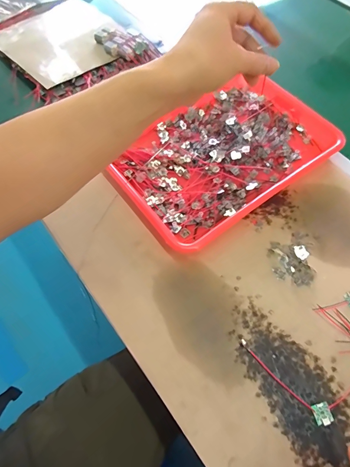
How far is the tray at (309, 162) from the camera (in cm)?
48.7
